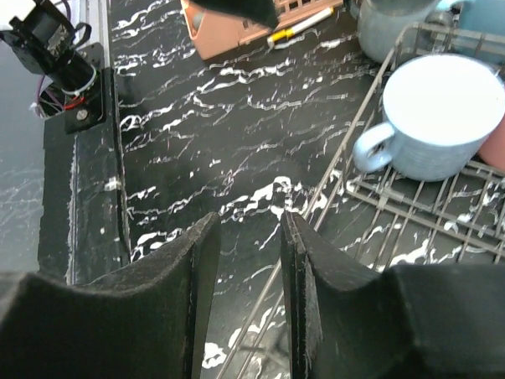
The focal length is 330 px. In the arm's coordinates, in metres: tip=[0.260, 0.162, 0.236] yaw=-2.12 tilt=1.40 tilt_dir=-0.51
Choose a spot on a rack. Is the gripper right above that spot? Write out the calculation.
Rack: pixel (473, 215)
Where the gripper would land: (303, 299)
Error right in the image: about 0.179 m
Error up in the image: about 0.071 m
Image right, in the arm's axes = (cos(yaw), sin(yaw)) = (cos(-2.12), sin(-2.12)) = (-0.522, -0.853)
Image up, in the arm's axes = (-sin(yaw), cos(yaw)) = (0.853, -0.522)
Move = error right * image right + error up * image up = 0.179 * (-0.522, -0.853) + 0.071 * (0.853, -0.522) = (-0.033, -0.190) m
New position = tip + move = (0.260, 0.162) + (-0.033, -0.190) = (0.227, -0.028) m
Distance to move = sqrt((-0.033)^2 + (-0.190)^2) = 0.193 m
Lined up (within 0.02 m)? 0.193 >= 0.02, so no
